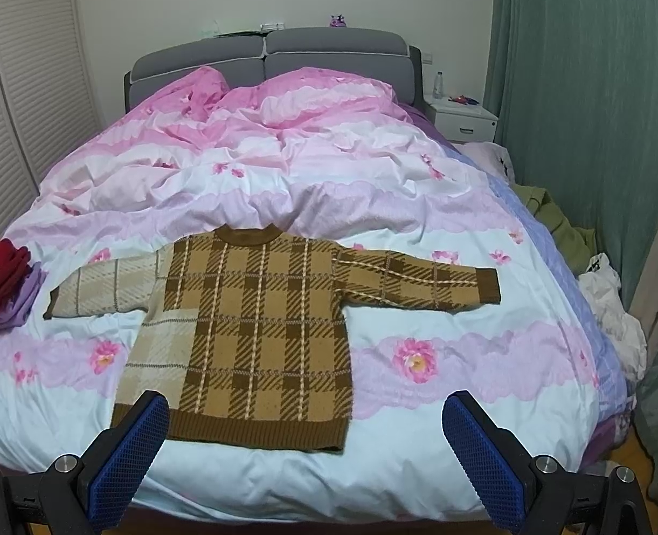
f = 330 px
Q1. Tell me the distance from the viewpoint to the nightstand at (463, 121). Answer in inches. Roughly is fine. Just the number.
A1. 79

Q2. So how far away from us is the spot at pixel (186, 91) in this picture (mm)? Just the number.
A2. 1247

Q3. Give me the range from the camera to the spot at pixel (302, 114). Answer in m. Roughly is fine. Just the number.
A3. 1.05

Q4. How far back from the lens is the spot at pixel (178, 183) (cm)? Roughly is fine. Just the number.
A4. 73

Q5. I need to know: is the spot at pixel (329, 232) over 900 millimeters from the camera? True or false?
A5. false

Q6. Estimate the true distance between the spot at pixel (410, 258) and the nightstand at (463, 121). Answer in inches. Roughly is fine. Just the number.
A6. 73

